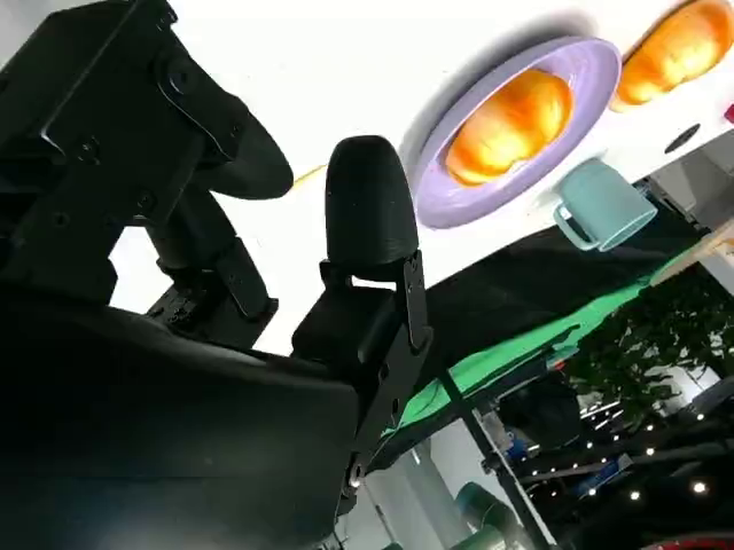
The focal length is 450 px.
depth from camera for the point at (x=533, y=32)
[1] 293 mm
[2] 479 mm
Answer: 1
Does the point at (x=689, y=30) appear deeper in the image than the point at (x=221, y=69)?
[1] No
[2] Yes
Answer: 2
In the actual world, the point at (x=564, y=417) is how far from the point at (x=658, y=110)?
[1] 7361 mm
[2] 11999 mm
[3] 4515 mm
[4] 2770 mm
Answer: 4
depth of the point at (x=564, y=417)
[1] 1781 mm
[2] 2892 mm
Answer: 2
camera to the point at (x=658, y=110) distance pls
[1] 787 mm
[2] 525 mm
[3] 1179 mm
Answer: 2
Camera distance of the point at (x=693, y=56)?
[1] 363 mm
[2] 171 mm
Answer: 1
